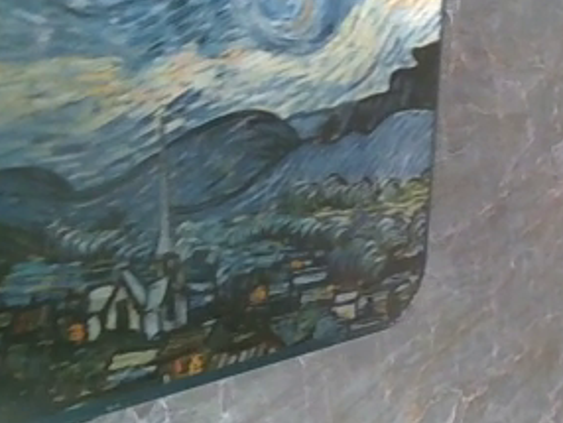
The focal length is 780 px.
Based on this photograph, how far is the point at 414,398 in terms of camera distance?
0.32 metres

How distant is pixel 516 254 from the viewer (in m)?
0.36

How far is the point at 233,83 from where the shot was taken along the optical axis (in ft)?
0.43

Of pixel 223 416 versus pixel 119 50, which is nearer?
pixel 119 50

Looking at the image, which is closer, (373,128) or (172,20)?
(172,20)

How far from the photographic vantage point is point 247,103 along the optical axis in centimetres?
13.5

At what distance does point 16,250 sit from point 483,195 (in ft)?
0.84

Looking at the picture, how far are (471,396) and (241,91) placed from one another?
0.26m

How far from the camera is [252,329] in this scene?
143mm

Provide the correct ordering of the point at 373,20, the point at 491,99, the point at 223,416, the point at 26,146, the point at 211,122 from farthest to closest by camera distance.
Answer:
the point at 491,99 → the point at 223,416 → the point at 373,20 → the point at 211,122 → the point at 26,146

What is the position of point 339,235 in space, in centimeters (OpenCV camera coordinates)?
(1.2, 0.5, 15.6)

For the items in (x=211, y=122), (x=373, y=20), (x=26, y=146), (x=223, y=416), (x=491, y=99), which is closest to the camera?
(x=26, y=146)

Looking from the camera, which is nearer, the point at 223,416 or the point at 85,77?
the point at 85,77

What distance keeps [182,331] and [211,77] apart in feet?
0.14

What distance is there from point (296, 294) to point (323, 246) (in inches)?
0.43

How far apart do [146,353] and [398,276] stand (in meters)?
0.07

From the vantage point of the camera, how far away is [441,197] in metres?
0.31

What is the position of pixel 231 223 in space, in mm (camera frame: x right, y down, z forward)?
(-8, 2, 136)

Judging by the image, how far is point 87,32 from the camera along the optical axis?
0.372ft

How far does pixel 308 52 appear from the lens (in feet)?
0.47

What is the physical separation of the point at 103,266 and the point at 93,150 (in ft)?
0.06

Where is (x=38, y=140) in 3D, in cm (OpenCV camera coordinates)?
(-3.2, -0.9, 11.1)

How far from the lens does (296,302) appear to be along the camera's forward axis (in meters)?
0.15
